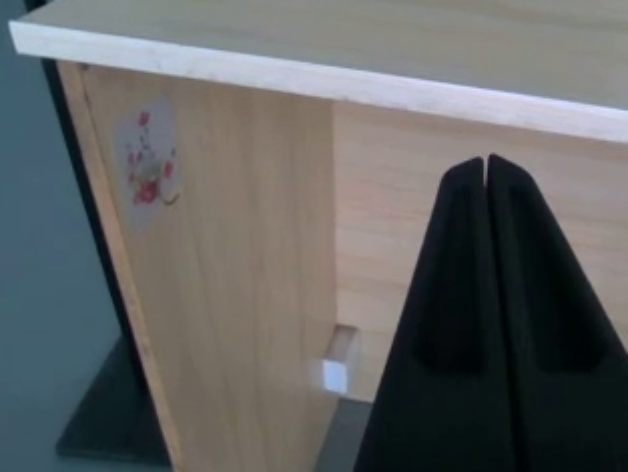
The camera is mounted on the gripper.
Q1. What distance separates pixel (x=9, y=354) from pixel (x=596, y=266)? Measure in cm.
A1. ~114.6 centimetres

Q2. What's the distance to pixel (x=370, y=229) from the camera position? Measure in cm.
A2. ~103.2 centimetres

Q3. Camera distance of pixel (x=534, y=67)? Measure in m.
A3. ~0.343 metres

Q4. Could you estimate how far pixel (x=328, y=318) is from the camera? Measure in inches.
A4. ~43.7 inches

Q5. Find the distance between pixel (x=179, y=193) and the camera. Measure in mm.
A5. ~550 millimetres

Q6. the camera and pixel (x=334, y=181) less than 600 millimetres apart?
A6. no

